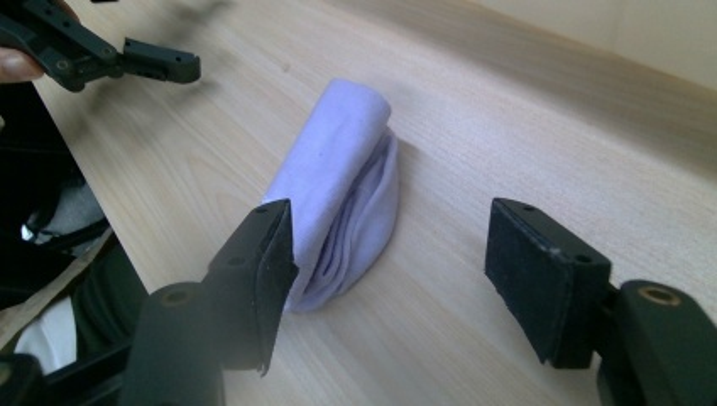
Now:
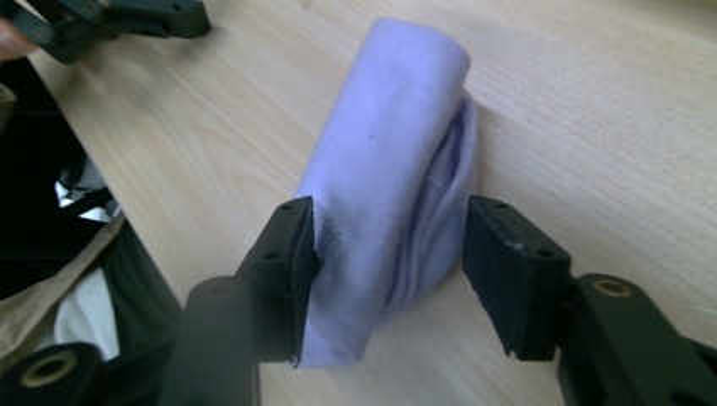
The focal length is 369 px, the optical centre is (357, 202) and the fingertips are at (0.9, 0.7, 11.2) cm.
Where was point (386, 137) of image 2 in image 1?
[330, 154]
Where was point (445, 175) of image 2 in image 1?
[372, 185]
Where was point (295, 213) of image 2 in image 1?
[268, 217]
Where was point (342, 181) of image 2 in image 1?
[297, 187]
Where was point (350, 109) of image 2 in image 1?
[309, 137]
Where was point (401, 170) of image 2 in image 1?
[339, 178]
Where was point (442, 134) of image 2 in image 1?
[368, 153]
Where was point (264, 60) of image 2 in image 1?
[250, 106]
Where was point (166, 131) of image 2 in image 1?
[161, 159]
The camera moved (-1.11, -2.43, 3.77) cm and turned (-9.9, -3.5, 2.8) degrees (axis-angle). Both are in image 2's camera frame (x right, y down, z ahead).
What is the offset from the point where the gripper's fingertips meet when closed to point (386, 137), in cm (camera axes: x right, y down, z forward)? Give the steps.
Same point in image 1: (330, 154)
Lens distortion: small
Corrected for the turn = (330, 154) rotated by (9.9, 3.5, -2.8) degrees = (348, 88)
Shift in y = 88 - 137 = -49 px
Pixels from centre = 88 - 202 = -114 px
Depth = (focal length * move down - pixels from centre * move ahead) / shift = (369 * (-2.43) - (-114) * 3.77) / (-49) = (-896.67 - (-429.78)) / (-49) = -466.89 / (-49) = 9.5 cm
Right of the camera = (x - centre x) * depth / focal length = (386 - 357) * 9.5 / 369 = 0.7 cm
Down from the camera = (y - centre y) * depth / focal length = (137 - 202) * 9.5 / 369 = -1.7 cm
From the fingertips = (right, down, depth) - fingertips = (0.7, -1.7, 9.5) - (0.9, 0.7, 11.2) = (-0.2, -2.4, -1.7) cm
Between the fingers? no
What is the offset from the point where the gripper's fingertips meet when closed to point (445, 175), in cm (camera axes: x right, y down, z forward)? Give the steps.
Same point in image 1: (372, 185)
Lens distortion: small
Corrected for the turn = (372, 185) rotated by (9.9, 3.5, -2.8) degrees = (393, 118)
Shift in y = 118 - 175 = -57 px
Pixels from centre = 118 - 202 = -84 px
Depth = (focal length * move down - pixels from centre * move ahead) / shift = (369 * (-2.43) - (-84) * 3.77) / (-57) = (-896.67 - (-316.68)) / (-57) = -579.99 / (-57) = 10.2 cm
Right of the camera = (x - centre x) * depth / focal length = (445 - 357) * 10.2 / 369 = 2.4 cm
Down from the camera = (y - centre y) * depth / focal length = (175 - 202) * 10.2 / 369 = -0.7 cm
From the fingertips = (right, down, depth) - fingertips = (2.4, -0.7, 10.2) - (0.9, 0.7, 11.2) = (1.5, -1.4, -1.0) cm
Between the fingers? maybe
